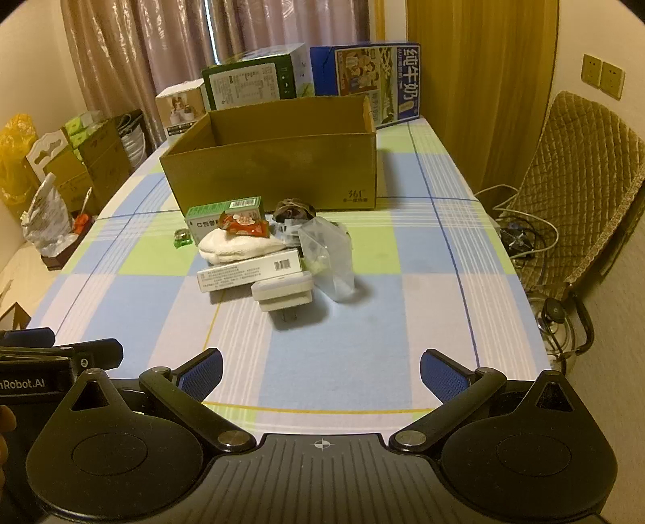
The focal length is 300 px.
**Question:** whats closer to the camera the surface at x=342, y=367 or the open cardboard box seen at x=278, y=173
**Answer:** The surface at x=342, y=367

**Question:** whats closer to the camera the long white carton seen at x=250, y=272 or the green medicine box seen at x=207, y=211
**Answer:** The long white carton

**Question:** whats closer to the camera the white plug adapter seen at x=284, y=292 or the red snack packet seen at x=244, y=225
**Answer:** The white plug adapter

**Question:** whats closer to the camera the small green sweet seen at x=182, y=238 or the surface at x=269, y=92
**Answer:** The small green sweet seen at x=182, y=238

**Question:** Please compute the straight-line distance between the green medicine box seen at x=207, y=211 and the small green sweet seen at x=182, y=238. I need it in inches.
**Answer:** About 3.1 in

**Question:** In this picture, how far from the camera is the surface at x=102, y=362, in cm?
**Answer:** About 14.2 cm

